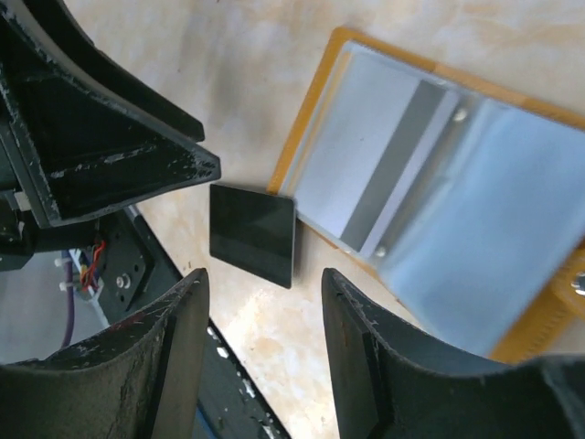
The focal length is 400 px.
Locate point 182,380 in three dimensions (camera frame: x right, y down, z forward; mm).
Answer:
(-28, 41, 99)

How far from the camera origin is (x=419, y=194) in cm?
18.3

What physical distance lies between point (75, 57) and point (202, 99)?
0.092 meters

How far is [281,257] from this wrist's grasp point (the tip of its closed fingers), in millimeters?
88

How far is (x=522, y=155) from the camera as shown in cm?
15.2

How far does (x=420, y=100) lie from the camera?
0.584 feet

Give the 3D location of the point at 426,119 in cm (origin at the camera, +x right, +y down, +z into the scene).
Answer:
(5.9, -4.4, 17.7)

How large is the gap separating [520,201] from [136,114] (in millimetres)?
160

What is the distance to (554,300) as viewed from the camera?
0.151m

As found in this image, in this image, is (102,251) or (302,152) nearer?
(302,152)

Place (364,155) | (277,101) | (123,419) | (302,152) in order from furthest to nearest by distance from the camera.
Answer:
(277,101) > (302,152) > (364,155) > (123,419)

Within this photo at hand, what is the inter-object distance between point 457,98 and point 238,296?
0.184 meters

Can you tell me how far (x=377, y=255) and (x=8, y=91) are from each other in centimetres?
17.0

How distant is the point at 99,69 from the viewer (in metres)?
0.216

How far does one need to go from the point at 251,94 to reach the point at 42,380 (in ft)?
0.772

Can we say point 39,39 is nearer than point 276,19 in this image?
Yes

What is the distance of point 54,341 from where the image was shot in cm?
46.8

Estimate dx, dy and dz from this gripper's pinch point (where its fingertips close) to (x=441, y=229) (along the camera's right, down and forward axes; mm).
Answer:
(76, -17, 28)

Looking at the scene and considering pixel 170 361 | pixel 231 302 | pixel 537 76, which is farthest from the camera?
pixel 231 302

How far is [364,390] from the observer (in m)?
0.082

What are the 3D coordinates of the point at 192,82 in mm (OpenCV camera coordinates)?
(-74, -101, 290)

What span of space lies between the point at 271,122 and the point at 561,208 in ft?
0.531

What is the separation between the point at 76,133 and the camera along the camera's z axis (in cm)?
16.6

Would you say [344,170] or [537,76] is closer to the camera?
[537,76]

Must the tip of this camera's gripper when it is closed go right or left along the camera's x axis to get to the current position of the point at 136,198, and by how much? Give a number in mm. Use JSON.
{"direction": "left", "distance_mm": 64}

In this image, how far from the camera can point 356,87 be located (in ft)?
0.644

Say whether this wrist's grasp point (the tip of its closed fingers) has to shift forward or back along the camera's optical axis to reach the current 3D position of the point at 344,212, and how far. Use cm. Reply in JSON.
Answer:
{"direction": "forward", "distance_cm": 5.7}
